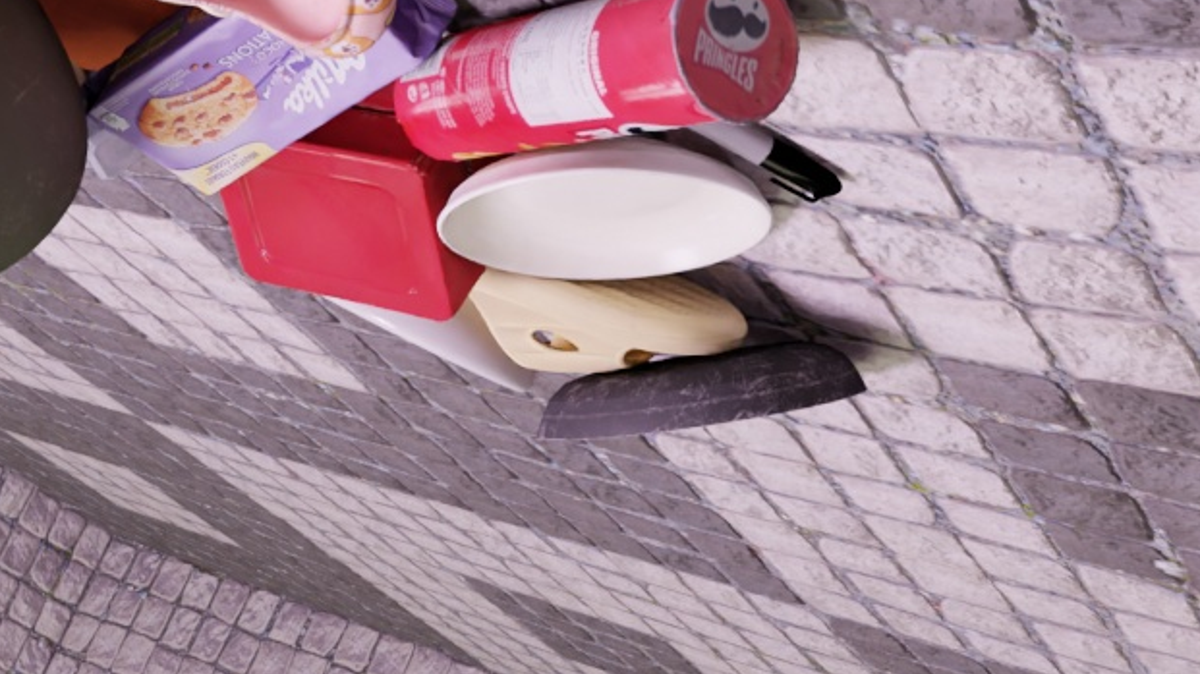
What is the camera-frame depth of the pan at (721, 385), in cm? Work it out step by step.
Edge pixels: (541, 416), (854, 365)
Real size across the line of sight ≈ 21.2 cm
Size in pixels = sqrt((854 - 541)^2 + (416 - 365)^2) = 317 px
Focal length ≈ 1770 px
Distance from the camera = focal length * real size / size in pixels = 1770 * 21.2 / 317 = 118.4 cm
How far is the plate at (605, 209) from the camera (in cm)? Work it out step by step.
Edge pixels: (438, 232), (761, 192)
Real size across the line of sight ≈ 18.0 cm
Size in pixels = sqrt((761 - 438)^2 + (232 - 192)^2) = 325 px
Distance from the camera = focal length * real size / size in pixels = 1770 * 18.0 / 325 = 98.0 cm
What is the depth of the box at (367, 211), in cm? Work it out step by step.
Edge pixels: (219, 193), (451, 193)
Real size across the line of sight ≈ 13.9 cm
Size in pixels = 451 - 219 = 232 px
Distance from the camera = focal length * real size / size in pixels = 1770 * 13.9 / 232 = 106.0 cm
